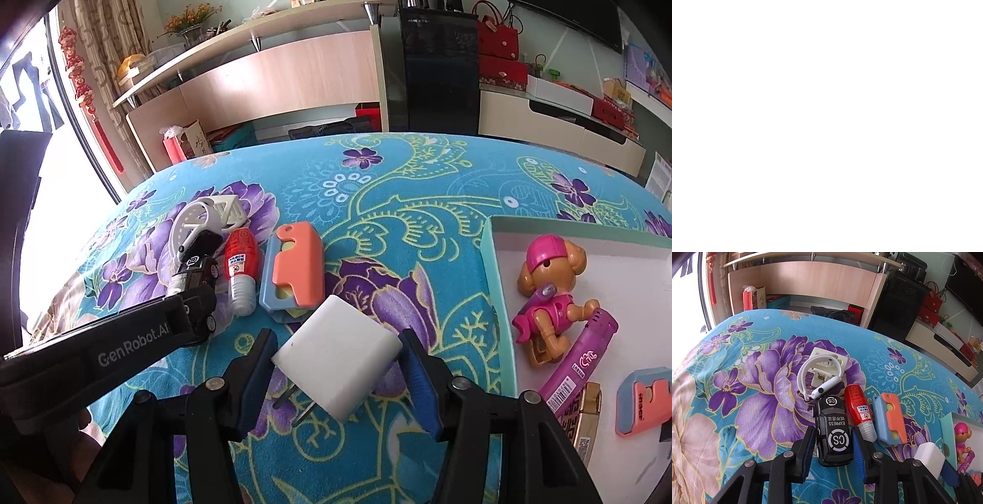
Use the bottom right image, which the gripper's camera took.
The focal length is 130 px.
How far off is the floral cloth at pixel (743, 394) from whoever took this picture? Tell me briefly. About 5.7 inches.
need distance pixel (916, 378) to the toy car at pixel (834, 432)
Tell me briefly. That's roughly 8.3 inches.
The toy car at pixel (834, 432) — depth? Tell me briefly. 4.1 inches or so.
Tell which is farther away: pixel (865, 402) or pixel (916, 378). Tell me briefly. My answer is pixel (916, 378).
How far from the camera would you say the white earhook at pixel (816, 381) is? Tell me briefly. The depth is 6.6 inches.
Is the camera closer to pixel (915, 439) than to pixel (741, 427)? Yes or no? no
